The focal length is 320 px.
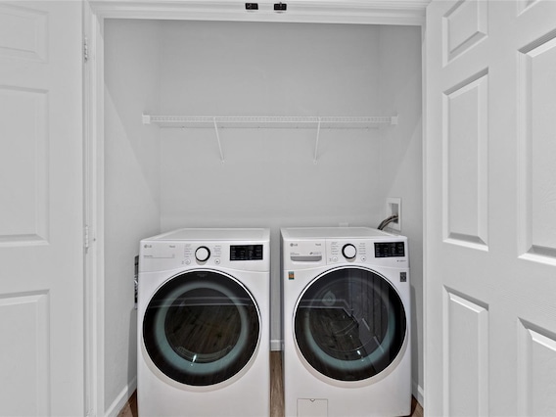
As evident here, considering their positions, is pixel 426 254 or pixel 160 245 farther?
pixel 160 245

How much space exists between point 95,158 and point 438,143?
1440mm

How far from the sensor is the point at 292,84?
7.76 ft

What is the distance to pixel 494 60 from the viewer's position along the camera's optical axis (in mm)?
940

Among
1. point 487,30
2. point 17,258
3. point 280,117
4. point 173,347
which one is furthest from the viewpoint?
point 280,117

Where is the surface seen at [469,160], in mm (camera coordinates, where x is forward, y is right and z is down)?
(1052, 638, -161)

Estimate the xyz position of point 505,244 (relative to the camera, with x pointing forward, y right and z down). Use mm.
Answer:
(910, 657, 103)

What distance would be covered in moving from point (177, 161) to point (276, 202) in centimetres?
79

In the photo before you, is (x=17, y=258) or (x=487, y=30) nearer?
(x=487, y=30)

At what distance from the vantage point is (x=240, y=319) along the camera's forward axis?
63.4 inches

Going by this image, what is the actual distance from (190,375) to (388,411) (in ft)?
3.39

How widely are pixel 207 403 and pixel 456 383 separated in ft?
3.80

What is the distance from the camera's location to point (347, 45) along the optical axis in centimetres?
237

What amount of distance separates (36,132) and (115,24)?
85 centimetres

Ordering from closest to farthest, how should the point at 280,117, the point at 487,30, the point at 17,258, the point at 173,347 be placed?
the point at 487,30, the point at 17,258, the point at 173,347, the point at 280,117

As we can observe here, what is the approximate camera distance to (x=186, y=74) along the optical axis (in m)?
2.34

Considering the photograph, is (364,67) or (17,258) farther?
(364,67)

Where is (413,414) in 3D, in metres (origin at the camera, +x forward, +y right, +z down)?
(1.71, 0.73, 1.11)

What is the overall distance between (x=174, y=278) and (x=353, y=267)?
35.9 inches

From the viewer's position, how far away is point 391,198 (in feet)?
7.21

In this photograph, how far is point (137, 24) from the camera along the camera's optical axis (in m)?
1.93

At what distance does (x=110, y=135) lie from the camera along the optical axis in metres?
1.63

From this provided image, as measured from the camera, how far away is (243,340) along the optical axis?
63.2 inches
